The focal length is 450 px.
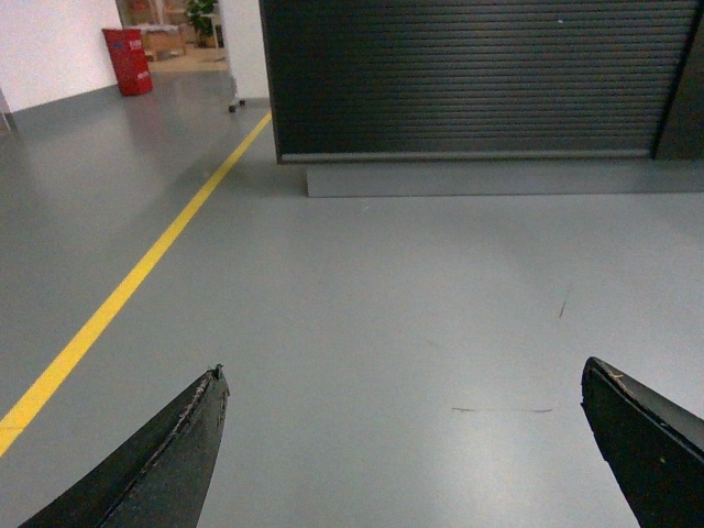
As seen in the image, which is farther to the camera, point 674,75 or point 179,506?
point 674,75

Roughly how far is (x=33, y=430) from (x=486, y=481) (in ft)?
2.608

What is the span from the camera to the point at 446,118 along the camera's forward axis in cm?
152.1

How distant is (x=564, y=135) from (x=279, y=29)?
40.30 inches

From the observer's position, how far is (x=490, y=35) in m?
1.393

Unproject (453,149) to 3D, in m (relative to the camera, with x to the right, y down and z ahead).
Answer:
(0.321, -0.439, 1.572)

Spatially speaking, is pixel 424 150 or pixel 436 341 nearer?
pixel 436 341

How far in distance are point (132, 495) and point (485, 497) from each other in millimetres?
717

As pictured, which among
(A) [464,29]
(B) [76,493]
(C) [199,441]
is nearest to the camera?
(B) [76,493]

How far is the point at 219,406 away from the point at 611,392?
82mm

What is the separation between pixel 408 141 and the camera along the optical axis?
5.124ft

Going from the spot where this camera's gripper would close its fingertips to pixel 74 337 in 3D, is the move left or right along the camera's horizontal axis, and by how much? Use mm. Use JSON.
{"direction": "left", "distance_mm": 664}

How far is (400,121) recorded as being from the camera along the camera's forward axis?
5.011ft

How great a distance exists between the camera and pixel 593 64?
1.426 metres

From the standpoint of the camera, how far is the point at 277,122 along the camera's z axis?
1.529m

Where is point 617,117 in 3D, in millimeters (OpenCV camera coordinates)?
(869, -532, 1505)

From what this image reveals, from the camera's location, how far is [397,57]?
143.0 centimetres

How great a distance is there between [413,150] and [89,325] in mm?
1135

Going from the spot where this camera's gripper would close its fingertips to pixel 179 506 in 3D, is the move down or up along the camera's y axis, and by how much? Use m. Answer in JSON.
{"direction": "down", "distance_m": 0.020}

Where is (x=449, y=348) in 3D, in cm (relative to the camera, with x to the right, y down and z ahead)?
(18.4, 16.4, 95.0)

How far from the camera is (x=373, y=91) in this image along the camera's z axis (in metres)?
1.482

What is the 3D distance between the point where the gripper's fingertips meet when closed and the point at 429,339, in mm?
894

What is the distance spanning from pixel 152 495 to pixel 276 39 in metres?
1.575

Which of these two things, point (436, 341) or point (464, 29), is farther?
point (464, 29)

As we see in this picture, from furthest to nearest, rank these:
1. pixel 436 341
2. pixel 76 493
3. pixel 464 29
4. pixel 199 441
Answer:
pixel 464 29
pixel 436 341
pixel 199 441
pixel 76 493

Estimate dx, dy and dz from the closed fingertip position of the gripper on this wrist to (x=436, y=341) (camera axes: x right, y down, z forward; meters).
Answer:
(0.151, 0.130, 0.871)

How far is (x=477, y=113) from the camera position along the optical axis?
4.954 feet
